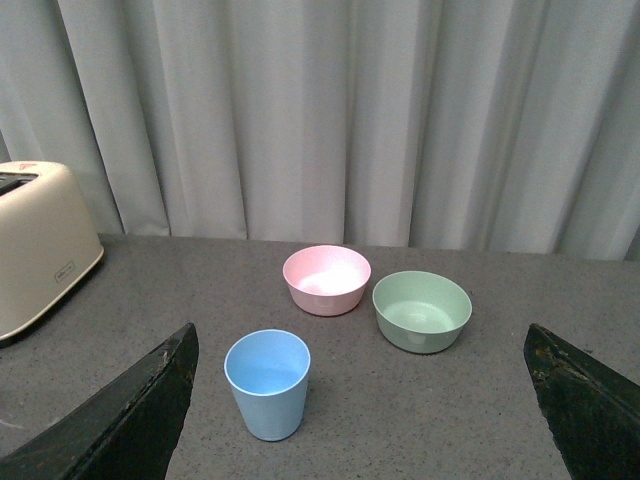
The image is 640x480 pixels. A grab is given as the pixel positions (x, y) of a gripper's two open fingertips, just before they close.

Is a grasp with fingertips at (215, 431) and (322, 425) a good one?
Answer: No

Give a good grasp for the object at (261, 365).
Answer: [[220, 387], [317, 373]]

